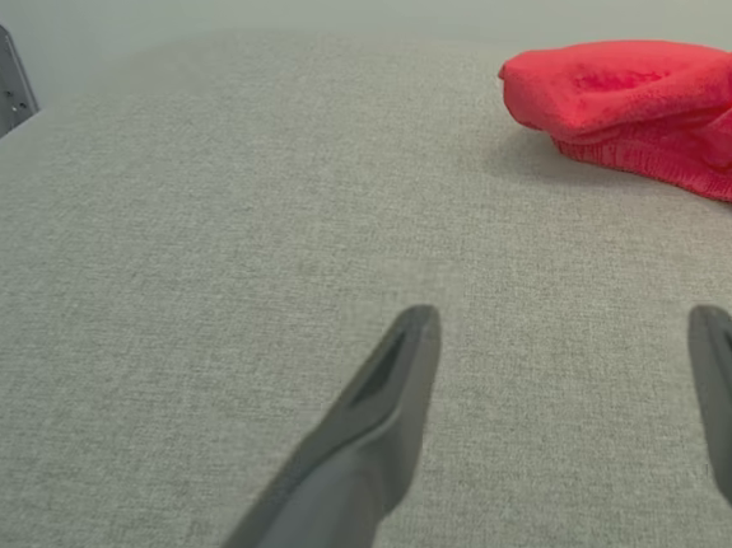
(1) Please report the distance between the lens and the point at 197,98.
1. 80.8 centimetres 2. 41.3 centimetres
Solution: 2. 41.3 centimetres
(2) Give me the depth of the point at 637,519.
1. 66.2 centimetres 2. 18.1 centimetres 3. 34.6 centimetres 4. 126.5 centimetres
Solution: 2. 18.1 centimetres
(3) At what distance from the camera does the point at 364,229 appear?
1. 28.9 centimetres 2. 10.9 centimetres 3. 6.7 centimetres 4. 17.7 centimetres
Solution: 1. 28.9 centimetres
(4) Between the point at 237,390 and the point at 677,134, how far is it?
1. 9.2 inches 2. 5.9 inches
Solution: 1. 9.2 inches
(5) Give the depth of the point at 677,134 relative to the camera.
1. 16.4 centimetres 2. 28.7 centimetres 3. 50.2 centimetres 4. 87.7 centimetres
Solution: 2. 28.7 centimetres
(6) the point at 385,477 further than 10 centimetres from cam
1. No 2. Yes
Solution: 1. No
